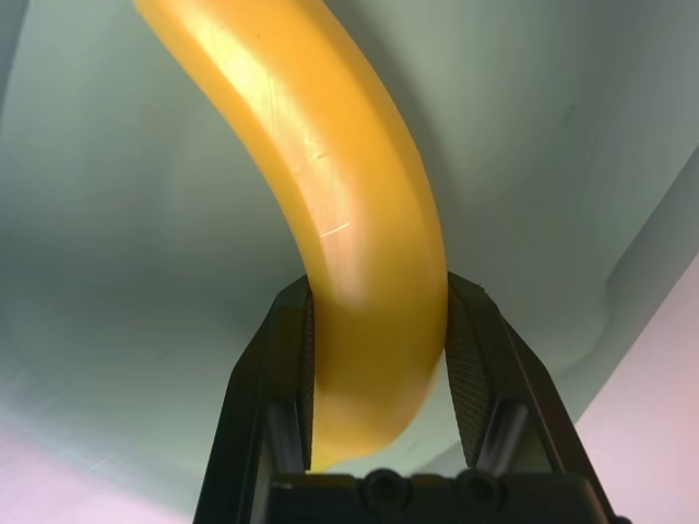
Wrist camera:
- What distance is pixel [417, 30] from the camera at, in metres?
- 0.11 m
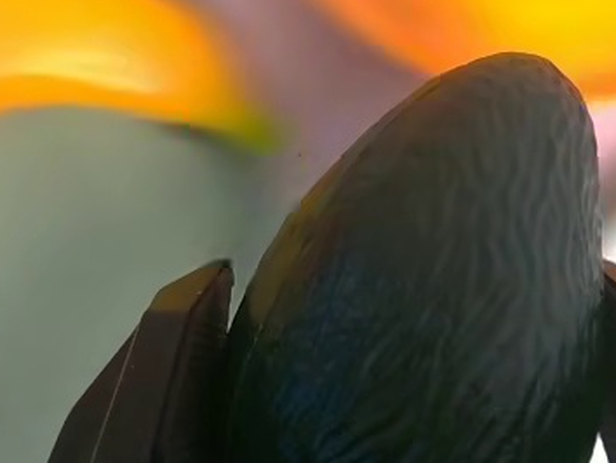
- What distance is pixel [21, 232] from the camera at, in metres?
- 0.20 m
